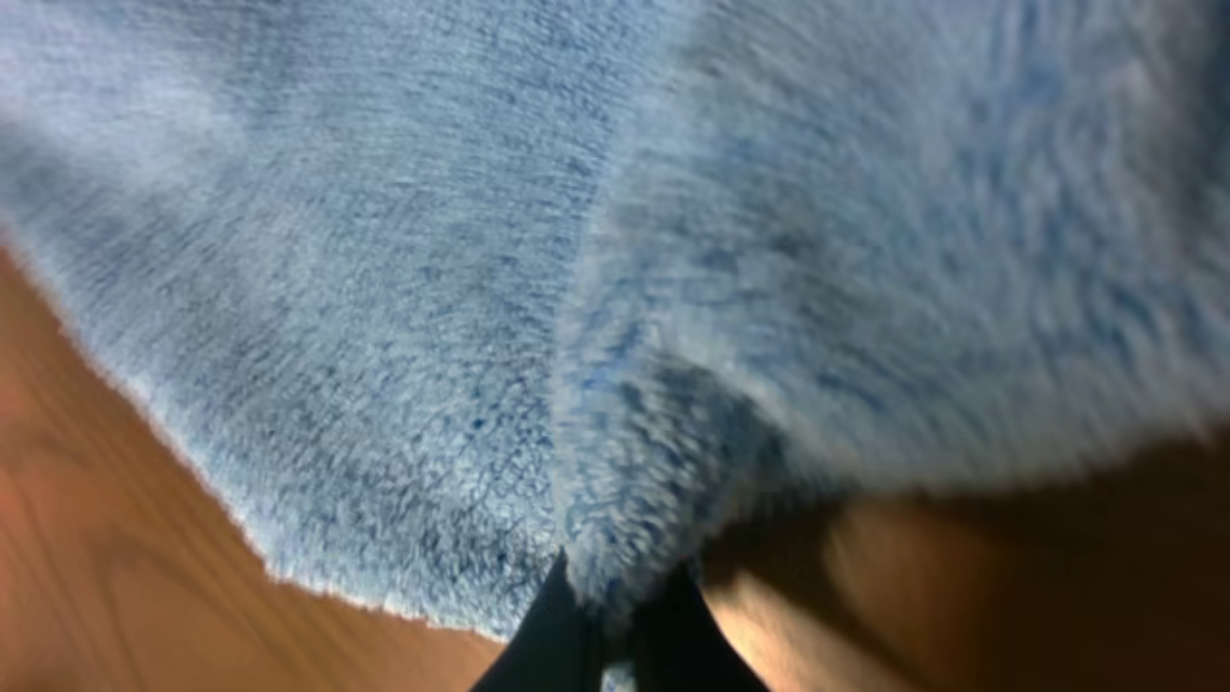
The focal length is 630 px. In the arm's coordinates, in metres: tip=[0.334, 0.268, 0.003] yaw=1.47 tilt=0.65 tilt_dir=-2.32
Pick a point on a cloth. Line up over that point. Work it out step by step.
Cloth: at (535, 275)
Going straight down, the gripper lands at: (655, 539)
Gap right in the picture ≈ -0.026 m
Gap up in the picture ≈ 0.046 m
Picture right, in the arm's axes = (cos(yaw), sin(yaw)) = (cos(1.47), sin(1.47)) = (0.101, 0.995)
Picture up, in the arm's axes = (-sin(yaw), cos(yaw)) = (-0.995, 0.101)
Move = gap right × picture right + gap up × picture up = -0.026 × (0.101, 0.995) + 0.046 × (-0.995, 0.101) = (-0.048, -0.021) m
Target = tip + move = (0.334, 0.268) + (-0.048, -0.021) = (0.286, 0.247) m
Distance to move = √((-0.048)² + (-0.021)²) = 0.052 m
Already lined up (within 0.02 m)? 0.052 ≥ 0.02, so no
